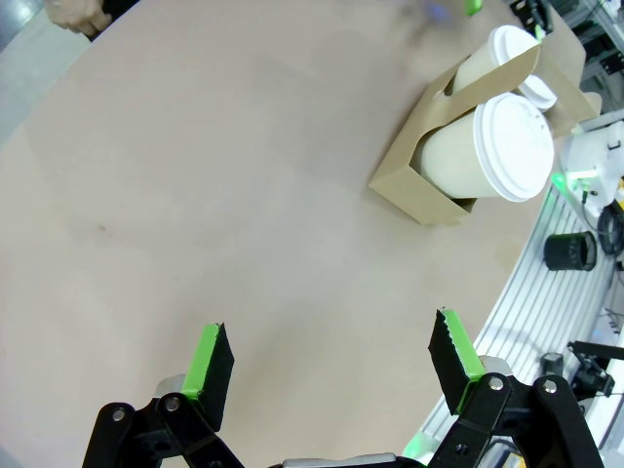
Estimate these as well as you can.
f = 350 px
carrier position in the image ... 413,180
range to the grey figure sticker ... No grey figure sticker in this image
